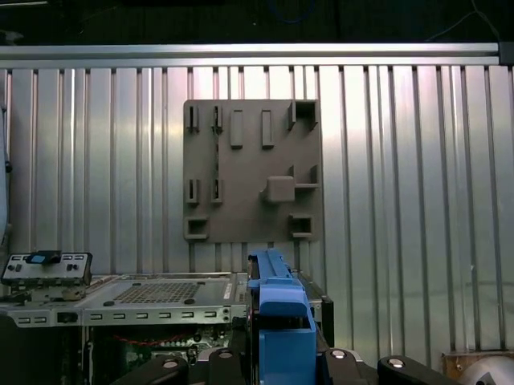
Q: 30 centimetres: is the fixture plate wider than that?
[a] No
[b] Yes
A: [a]
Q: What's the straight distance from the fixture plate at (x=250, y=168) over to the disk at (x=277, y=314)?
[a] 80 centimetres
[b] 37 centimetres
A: [b]
